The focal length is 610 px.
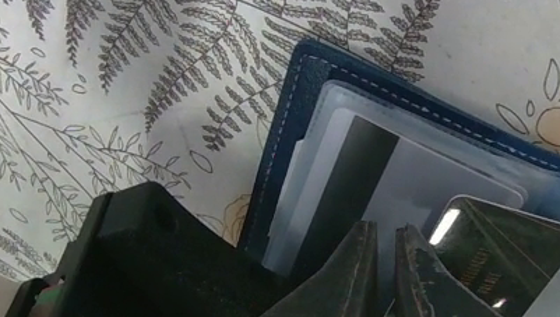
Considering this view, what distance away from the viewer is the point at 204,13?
0.575ft

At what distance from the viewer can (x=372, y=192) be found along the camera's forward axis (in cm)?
16.6

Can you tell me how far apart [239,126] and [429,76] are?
61mm

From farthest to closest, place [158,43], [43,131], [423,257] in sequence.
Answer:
1. [43,131]
2. [158,43]
3. [423,257]

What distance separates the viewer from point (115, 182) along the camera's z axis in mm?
219

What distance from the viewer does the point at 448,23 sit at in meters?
0.15

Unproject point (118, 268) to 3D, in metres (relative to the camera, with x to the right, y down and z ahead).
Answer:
(-0.038, 0.027, 0.154)

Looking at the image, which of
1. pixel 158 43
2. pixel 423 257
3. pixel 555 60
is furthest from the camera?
pixel 158 43

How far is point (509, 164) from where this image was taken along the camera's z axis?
149 mm

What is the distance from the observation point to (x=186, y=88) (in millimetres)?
189

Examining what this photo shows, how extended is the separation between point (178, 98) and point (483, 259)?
10.3 cm

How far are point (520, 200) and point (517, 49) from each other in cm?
3.9

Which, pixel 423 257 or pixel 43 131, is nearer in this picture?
pixel 423 257

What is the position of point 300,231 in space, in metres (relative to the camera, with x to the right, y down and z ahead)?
(0.007, 0.022, 0.183)

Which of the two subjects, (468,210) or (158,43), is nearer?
(468,210)

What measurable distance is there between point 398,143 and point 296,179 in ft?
0.12

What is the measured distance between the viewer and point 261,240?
19.7cm

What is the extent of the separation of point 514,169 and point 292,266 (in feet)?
0.25

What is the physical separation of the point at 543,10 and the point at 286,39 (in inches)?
2.70

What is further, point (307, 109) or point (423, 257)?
point (307, 109)

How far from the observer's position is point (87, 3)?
19.1cm

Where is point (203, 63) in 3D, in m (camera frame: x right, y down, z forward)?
(-0.021, -0.028, 0.183)

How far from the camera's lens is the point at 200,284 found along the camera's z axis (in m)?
0.16
